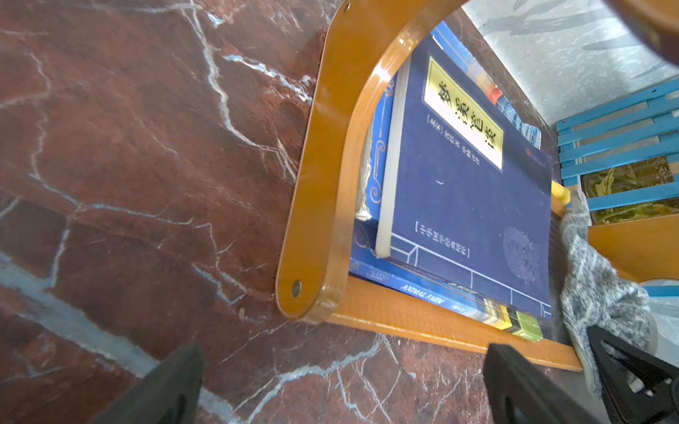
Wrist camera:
Query: Report the depth value at pixel (305,116). In mm, please. Reply in plain English.
Result: Roughly 173 mm.
Query: Is pixel (527,343) in excess of 400 mm from the lens? True or false?
Result: false
Query: What's the spatial distance between pixel (556,148) and pixel (410,372) (mm)? Reply in plain English.
Result: It comes to 541 mm.
Query: Pixel (642,290) is how far from the camera (mm)? Reply in plain English.
Result: 343 mm.
